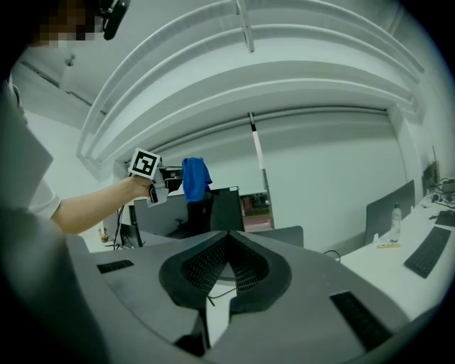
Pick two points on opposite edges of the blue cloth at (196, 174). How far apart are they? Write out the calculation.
Actual span: about 13.6 cm
Opposite edges: (196, 157), (197, 200)
Span in the image = sqrt((197 - 196)^2 + (200 - 157)^2) = 43 px
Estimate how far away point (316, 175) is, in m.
0.65
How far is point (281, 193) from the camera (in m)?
0.71
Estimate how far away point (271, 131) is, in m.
0.77
